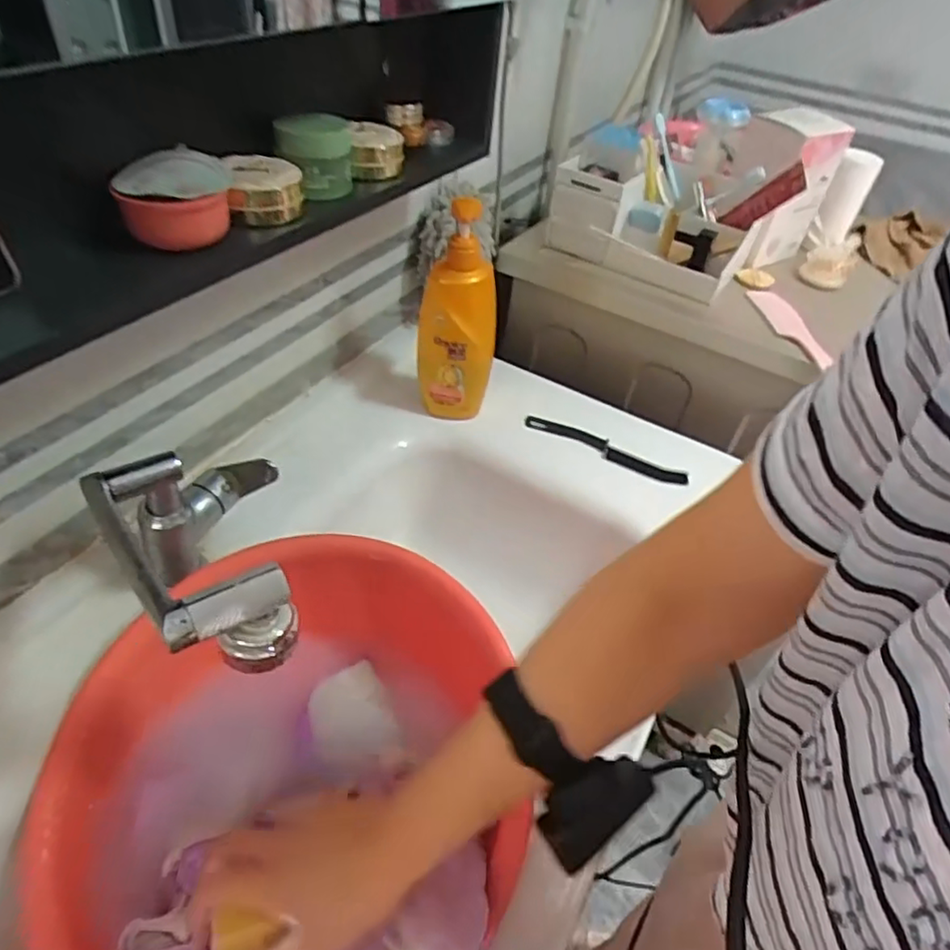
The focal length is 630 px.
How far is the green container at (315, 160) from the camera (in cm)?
51.6
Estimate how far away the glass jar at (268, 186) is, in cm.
48.5
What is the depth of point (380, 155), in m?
0.548
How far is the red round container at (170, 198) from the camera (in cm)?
43.8
